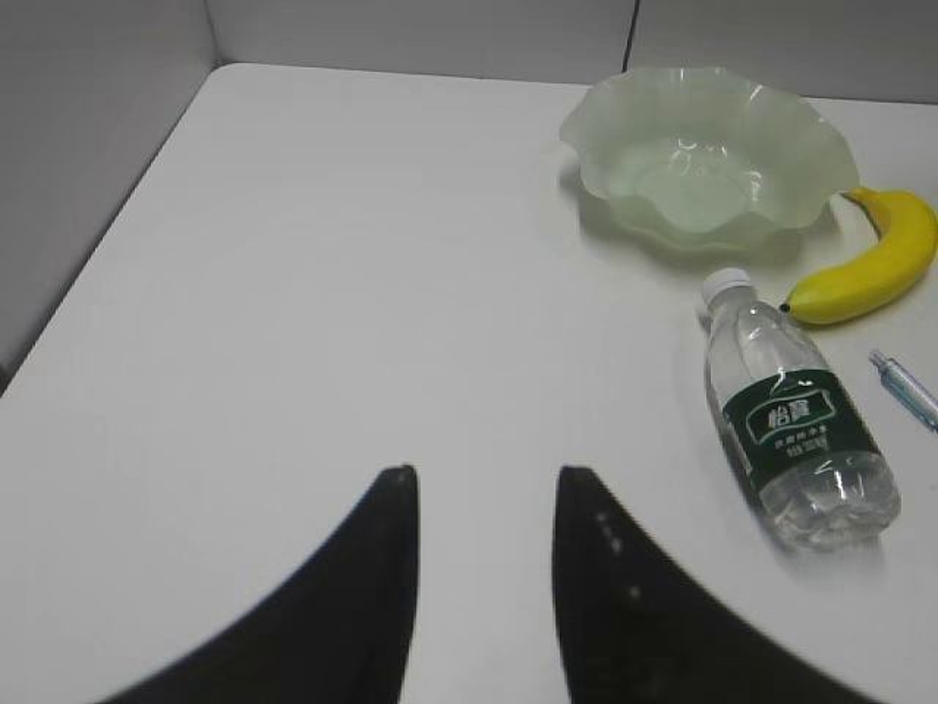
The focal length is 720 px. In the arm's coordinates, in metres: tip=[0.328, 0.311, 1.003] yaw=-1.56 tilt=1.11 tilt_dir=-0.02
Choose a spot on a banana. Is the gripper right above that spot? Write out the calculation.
Banana: at (844, 292)
Spot straight below the gripper: below the picture
Offset right in the picture ~ 0.255 m
Offset up in the picture ~ 0.281 m
Picture right, in the arm's axes = (cos(yaw), sin(yaw)) = (cos(-1.56), sin(-1.56)) = (0.011, -1.000)
Picture up, in the arm's axes = (-sin(yaw), cos(yaw)) = (1.000, 0.011)
Move = offset right * picture right + offset up * picture up = 0.255 * (0.011, -1.000) + 0.281 * (1.000, 0.011) = (0.284, -0.252) m
Target = tip + move = (0.328, 0.311) + (0.284, -0.252) = (0.612, 0.059) m
Distance to move = sqrt(0.284**2 + (-0.252)**2) = 0.380 m
Lined up (within 0.02 m)? 0.380 >= 0.02, so no
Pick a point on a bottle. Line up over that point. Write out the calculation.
Bottle: at (818, 475)
Spot straight below the gripper: below the picture
Offset right in the picture ~ 0.178 m
Offset up in the picture ~ 0.129 m
Picture right, in the arm's axes = (cos(yaw), sin(yaw)) = (cos(-1.56), sin(-1.56)) = (0.011, -1.000)
Picture up, in the arm's axes = (-sin(yaw), cos(yaw)) = (1.000, 0.011)
Move = offset right * picture right + offset up * picture up = 0.178 * (0.011, -1.000) + 0.129 * (1.000, 0.011) = (0.131, -0.177) m
Target = tip + move = (0.328, 0.311) + (0.131, -0.177) = (0.459, 0.134) m
Distance to move = sqrt(0.131**2 + (-0.177)**2) = 0.220 m
Already lined up (within 0.02 m)? 0.220 >= 0.02, so no
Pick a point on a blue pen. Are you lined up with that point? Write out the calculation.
Blue pen: at (897, 380)
Spot straight below the gripper: below the picture
Offset right in the picture ~ 0.279 m
Offset up in the picture ~ 0.227 m
Picture right, in the arm's axes = (cos(yaw), sin(yaw)) = (cos(-1.56), sin(-1.56)) = (0.011, -1.000)
Picture up, in the arm's axes = (-sin(yaw), cos(yaw)) = (1.000, 0.011)
Move = offset right * picture right + offset up * picture up = 0.279 * (0.011, -1.000) + 0.227 * (1.000, 0.011) = (0.230, -0.277) m
Target = tip + move = (0.328, 0.311) + (0.230, -0.277) = (0.558, 0.034) m
Distance to move = sqrt(0.230**2 + (-0.277)**2) = 0.360 m
Lined up (within 0.02 m)? 0.360 >= 0.02, so no
